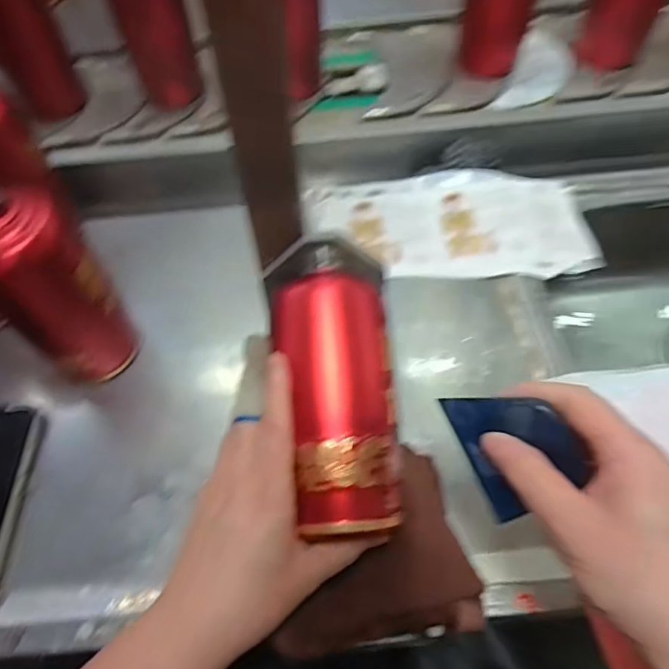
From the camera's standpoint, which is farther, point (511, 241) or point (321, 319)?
point (511, 241)

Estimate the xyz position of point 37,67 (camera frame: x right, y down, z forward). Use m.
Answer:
(-0.336, -0.303, 0.566)

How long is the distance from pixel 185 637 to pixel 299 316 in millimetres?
190

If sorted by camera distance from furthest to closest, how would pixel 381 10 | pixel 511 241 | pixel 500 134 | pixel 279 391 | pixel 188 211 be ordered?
pixel 381 10, pixel 188 211, pixel 500 134, pixel 511 241, pixel 279 391

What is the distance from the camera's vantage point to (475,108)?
1.988 ft

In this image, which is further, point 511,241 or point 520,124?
point 520,124

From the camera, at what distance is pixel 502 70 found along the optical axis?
24.92 inches

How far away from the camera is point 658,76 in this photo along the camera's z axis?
0.61 meters

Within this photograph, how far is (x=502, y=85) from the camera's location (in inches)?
24.61

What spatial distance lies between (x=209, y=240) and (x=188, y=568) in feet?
1.79

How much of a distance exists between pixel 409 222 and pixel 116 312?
306mm

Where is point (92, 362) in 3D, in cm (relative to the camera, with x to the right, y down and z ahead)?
(-20.2, 2.3, 42.4)

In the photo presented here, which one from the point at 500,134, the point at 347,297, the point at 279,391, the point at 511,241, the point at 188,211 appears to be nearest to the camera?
the point at 279,391

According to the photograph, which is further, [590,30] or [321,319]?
[590,30]

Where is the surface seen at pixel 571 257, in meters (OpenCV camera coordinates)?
(0.234, -0.077, 0.521)

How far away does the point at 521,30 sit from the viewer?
0.60 m

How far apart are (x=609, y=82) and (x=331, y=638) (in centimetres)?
65.1

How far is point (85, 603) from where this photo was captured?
0.36 metres

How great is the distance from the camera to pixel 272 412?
0.31 metres

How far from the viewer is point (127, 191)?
1.987 ft

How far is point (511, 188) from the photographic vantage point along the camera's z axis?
0.56m

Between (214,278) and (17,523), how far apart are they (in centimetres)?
44.4

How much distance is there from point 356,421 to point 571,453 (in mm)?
122
